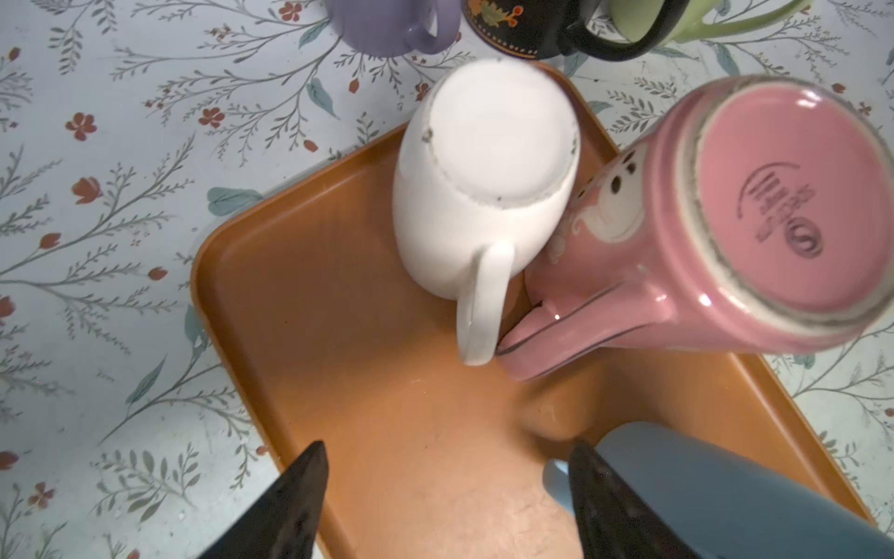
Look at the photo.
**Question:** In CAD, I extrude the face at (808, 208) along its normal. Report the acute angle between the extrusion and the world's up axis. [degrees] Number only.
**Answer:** 4

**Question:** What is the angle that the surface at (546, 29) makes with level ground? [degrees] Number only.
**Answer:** 88

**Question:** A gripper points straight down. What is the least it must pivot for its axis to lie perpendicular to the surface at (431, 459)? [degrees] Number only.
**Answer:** 0

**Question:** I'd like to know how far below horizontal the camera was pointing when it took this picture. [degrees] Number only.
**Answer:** 79

